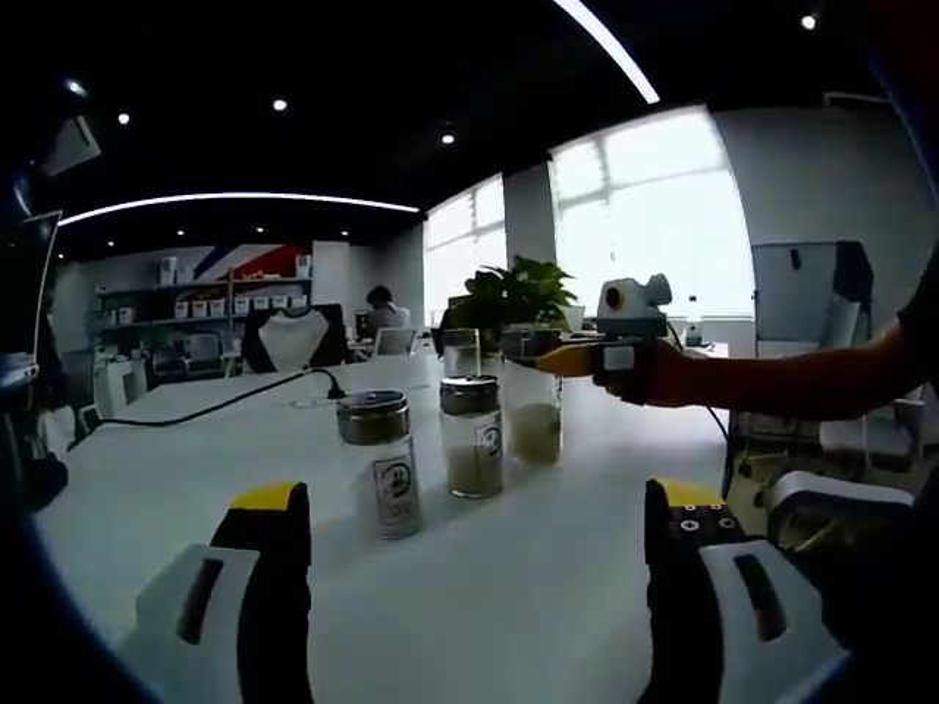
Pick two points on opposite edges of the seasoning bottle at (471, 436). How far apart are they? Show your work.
Real span ≈ 4.2 cm
Edges: (442, 437), (501, 436)
Span in the image = √((501 - 442)² + (437 - 436)²) = 59 px
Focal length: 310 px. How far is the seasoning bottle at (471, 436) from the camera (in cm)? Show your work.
Depth = focal length · real span / span in the image = 310 · 4.2 / 59 = 22.1 cm
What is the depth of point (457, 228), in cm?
381.3
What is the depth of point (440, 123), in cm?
238.7
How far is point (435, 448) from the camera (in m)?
0.317
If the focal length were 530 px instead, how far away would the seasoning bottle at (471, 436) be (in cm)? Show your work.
Depth = focal length · real span / span in the image = 530 · 4.2 / 59 = 37.7 cm
